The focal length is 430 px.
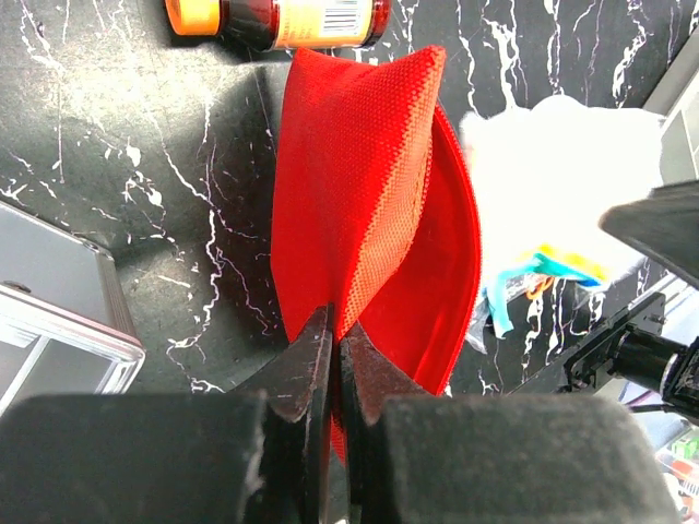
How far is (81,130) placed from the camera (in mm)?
188

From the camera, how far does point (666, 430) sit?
0.697 meters

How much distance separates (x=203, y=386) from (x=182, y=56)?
177mm

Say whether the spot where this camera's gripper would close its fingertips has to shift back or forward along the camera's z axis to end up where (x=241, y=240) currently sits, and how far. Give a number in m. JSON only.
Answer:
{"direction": "forward", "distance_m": 0.090}

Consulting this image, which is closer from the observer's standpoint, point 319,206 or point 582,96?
point 319,206

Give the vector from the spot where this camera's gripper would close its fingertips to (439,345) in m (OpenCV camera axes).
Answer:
(0.039, 0.011, 0.011)

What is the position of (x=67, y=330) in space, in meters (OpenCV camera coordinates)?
(-0.063, 0.015, 0.098)

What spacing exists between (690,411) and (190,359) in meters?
0.482

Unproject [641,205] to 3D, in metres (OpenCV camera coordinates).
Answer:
(0.131, -0.026, 0.184)

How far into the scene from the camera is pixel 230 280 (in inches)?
9.52

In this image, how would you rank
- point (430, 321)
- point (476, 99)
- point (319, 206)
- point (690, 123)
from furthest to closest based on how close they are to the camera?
point (690, 123) > point (476, 99) > point (430, 321) > point (319, 206)

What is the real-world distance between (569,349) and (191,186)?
42.8cm

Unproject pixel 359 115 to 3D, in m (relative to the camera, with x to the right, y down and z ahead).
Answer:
(0.005, -0.042, 0.120)

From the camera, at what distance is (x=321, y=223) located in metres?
0.140

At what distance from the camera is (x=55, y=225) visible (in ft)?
0.629

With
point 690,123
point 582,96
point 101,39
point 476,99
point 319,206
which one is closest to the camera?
point 319,206

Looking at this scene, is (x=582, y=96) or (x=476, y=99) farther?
(x=582, y=96)

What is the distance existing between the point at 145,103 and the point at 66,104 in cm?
3.2

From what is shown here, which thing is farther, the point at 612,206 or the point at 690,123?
the point at 690,123

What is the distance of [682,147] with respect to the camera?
1.393 ft

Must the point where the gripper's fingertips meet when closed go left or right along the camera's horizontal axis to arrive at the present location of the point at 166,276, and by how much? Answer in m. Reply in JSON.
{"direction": "left", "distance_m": 0.090}

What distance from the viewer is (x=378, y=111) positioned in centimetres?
11.4

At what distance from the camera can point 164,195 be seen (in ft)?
0.698

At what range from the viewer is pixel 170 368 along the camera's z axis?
236mm

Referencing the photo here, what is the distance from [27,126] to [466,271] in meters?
0.189

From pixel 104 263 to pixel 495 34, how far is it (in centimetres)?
29.0

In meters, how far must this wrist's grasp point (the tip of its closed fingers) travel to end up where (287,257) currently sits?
0.040
